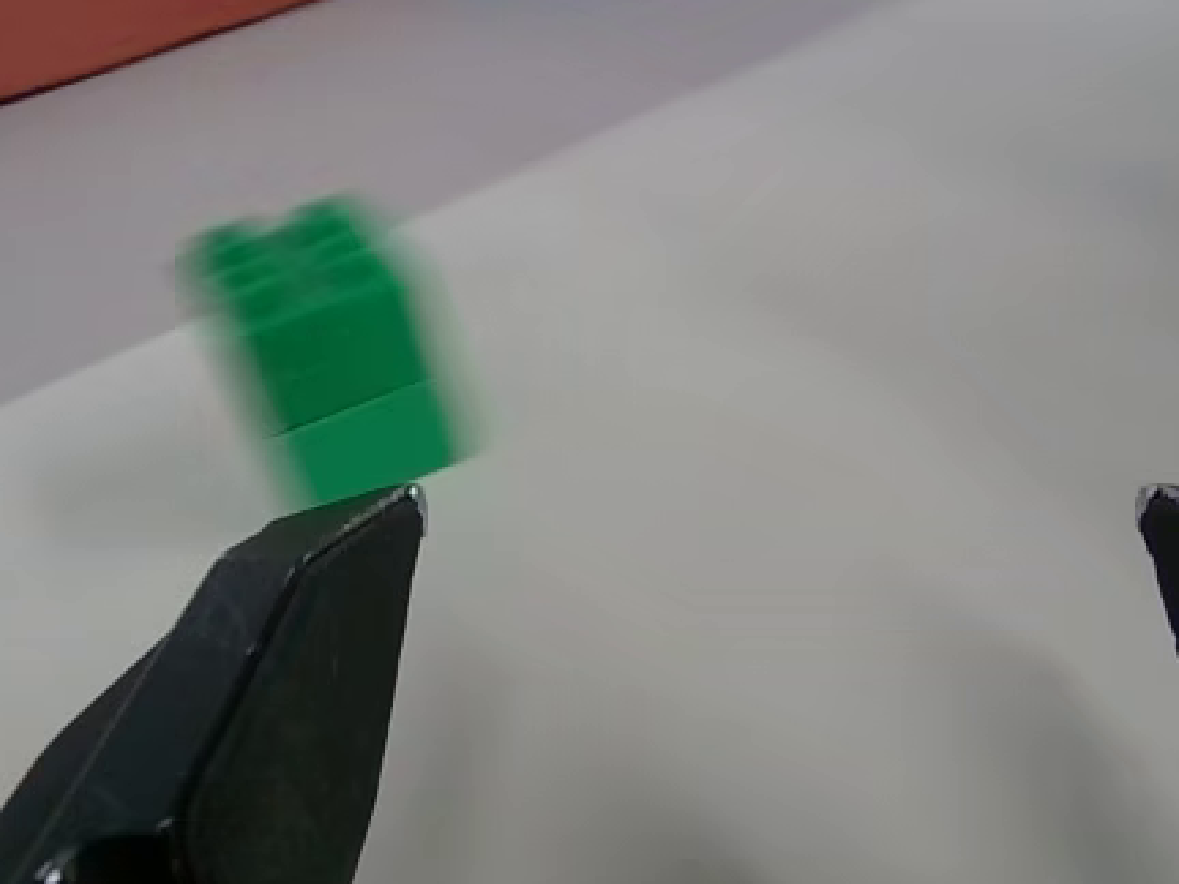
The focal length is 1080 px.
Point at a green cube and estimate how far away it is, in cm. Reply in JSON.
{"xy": [334, 350], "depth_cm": 17.6}
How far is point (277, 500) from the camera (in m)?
0.188
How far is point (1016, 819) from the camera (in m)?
0.119
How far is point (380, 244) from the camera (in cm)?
18.1
